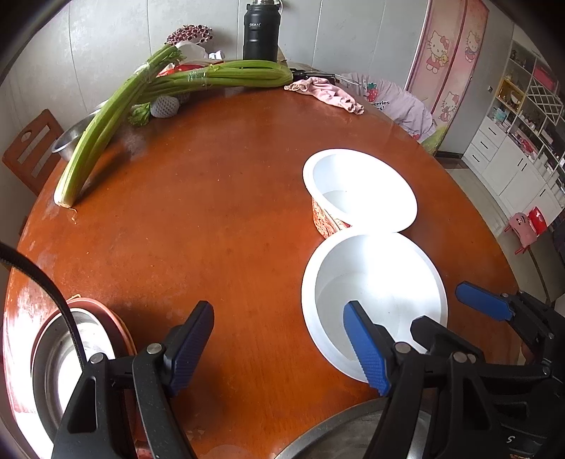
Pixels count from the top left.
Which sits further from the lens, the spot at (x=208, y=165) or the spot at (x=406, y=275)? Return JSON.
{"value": "spot at (x=208, y=165)"}
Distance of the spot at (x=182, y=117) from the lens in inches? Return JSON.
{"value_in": 13.5}
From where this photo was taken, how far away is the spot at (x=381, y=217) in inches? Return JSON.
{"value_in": 8.2}
